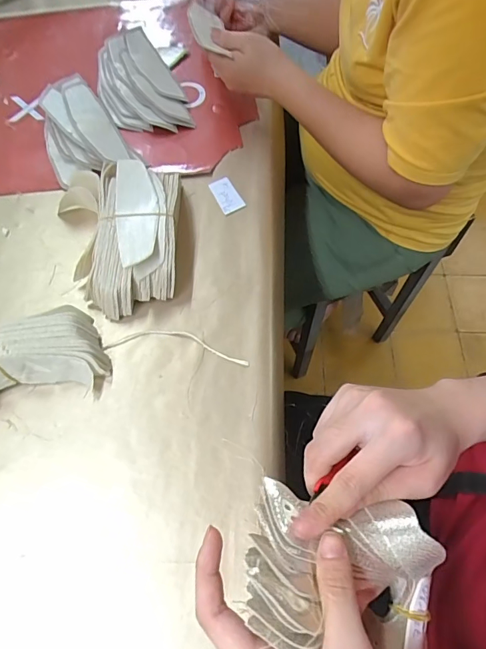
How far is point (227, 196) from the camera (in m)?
0.534
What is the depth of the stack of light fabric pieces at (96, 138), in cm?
57.0
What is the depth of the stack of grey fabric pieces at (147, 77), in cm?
61.3
